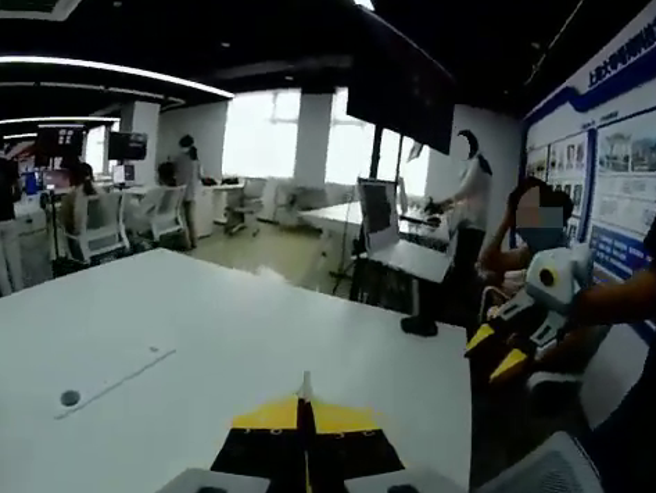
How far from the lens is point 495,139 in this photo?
392.5 cm

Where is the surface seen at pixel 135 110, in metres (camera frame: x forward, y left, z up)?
(4.959, 4.173, 3.092)

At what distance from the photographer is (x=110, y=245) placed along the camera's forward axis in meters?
2.030

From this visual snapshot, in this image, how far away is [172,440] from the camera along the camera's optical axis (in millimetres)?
299

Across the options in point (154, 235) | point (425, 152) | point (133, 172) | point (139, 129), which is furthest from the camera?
point (139, 129)

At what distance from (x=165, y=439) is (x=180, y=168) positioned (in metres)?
3.564

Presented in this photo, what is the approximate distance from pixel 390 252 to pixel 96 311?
917 millimetres

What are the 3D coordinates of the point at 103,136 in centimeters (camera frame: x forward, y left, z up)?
(517.0, 531.4, 274.4)

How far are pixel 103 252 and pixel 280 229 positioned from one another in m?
3.558

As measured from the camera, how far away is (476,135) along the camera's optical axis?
13.276 feet

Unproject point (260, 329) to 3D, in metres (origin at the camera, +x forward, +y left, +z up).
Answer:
(0.633, 0.153, -0.188)

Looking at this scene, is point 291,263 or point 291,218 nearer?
point 291,263

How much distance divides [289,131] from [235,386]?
533.3 centimetres

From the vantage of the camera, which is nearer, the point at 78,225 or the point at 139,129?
the point at 78,225

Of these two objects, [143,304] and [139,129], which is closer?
[143,304]

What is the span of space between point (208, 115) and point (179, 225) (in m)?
3.884

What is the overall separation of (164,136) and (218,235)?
3.721 meters

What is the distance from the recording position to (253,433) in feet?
0.229

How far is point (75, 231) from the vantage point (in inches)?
68.80

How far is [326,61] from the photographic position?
3.700m

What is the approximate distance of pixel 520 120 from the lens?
3676 millimetres

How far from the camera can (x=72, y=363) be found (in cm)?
36.8

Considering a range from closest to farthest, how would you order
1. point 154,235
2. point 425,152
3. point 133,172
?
point 154,235, point 133,172, point 425,152
